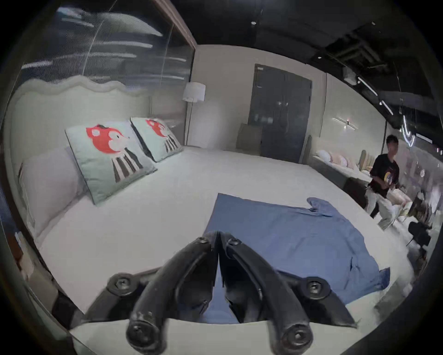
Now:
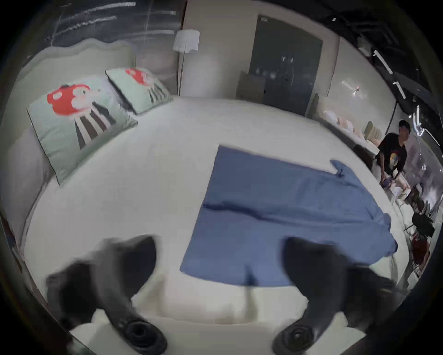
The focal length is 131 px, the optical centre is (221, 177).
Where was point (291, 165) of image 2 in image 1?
[270, 206]
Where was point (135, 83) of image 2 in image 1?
[154, 134]
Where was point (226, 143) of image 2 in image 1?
[224, 191]
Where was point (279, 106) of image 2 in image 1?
[276, 152]
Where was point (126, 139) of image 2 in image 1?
[150, 182]
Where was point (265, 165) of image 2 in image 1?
[249, 206]
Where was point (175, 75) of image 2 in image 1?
[183, 123]
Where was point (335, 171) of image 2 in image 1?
[309, 207]
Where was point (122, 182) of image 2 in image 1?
[153, 212]
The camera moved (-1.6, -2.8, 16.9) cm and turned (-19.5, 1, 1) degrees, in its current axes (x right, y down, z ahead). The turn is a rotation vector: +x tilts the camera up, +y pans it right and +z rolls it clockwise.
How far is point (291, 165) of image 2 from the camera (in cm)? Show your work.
In image 1: (270, 206)
Lens distortion: too large to triangulate
Depth by eye ≈ 35.4 cm
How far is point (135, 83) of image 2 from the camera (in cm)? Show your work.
In image 1: (154, 134)
Lens distortion: too large to triangulate
Depth by eye ≈ 52.3 cm
